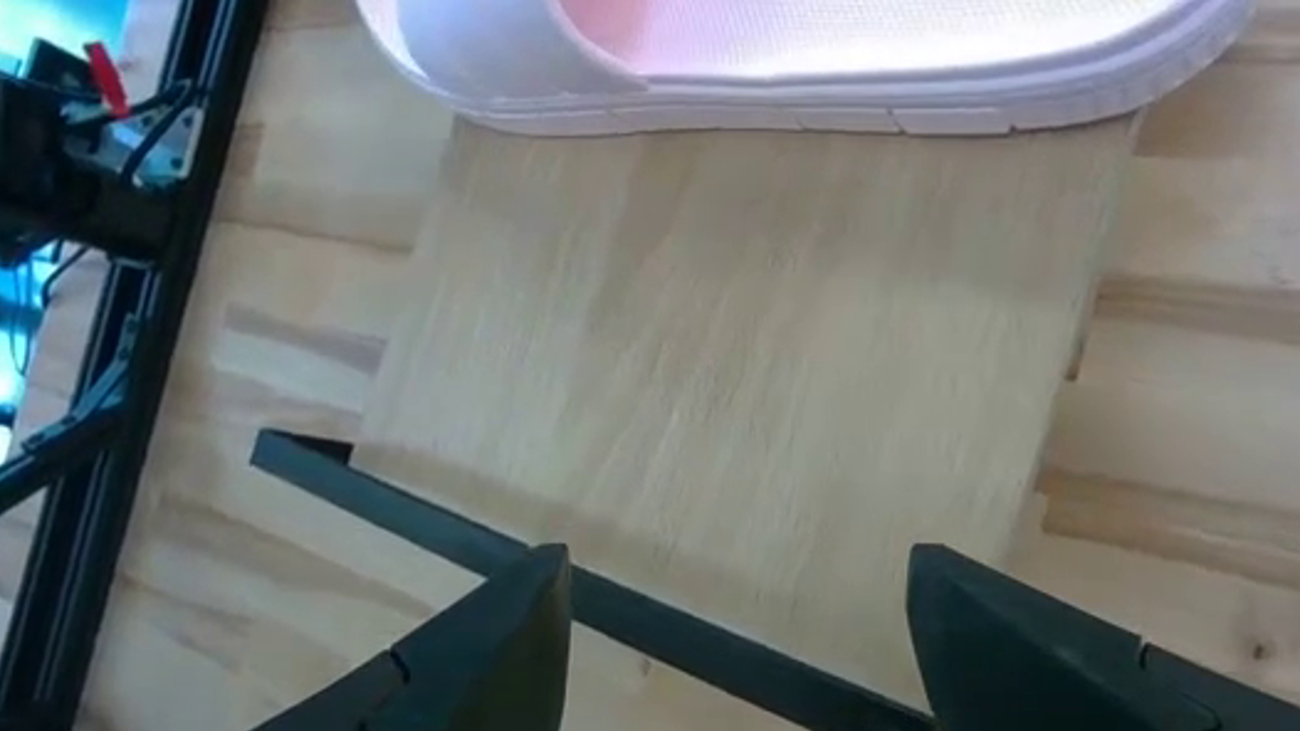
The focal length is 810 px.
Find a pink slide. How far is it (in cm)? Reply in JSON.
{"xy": [547, 65], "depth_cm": 19.8}
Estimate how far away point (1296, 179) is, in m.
0.278
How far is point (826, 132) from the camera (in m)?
0.197
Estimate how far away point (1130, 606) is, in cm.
28.4
